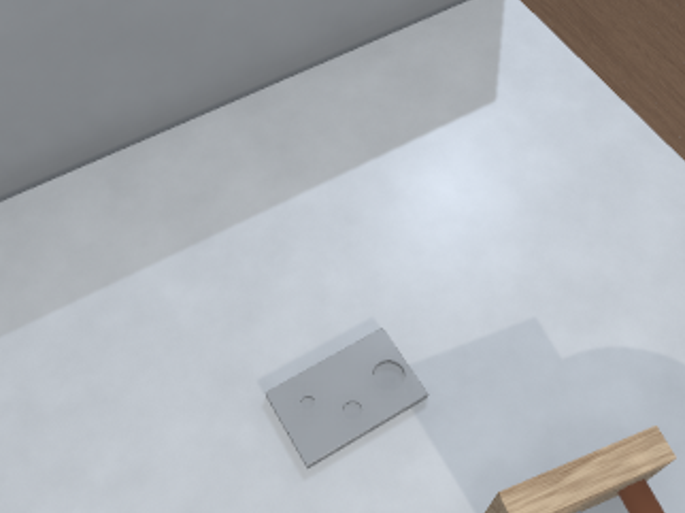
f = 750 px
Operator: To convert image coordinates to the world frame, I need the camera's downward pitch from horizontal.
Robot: 59 degrees.
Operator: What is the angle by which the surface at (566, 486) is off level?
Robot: 0 degrees.
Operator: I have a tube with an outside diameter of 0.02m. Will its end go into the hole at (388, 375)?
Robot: Yes.
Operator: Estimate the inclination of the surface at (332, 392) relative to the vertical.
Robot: 90 degrees.
